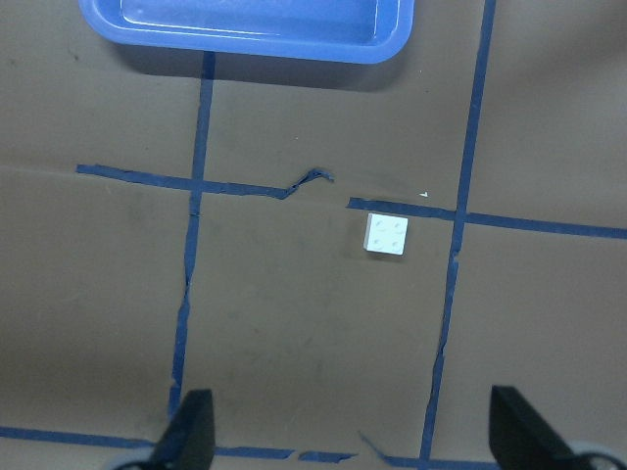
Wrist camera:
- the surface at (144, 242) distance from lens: 40 cm
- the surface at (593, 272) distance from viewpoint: 43 cm
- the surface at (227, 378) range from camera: 41 cm
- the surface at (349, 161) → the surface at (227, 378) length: 22 cm
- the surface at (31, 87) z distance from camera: 38 cm
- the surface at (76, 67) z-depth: 38 cm
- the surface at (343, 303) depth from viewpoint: 42 cm
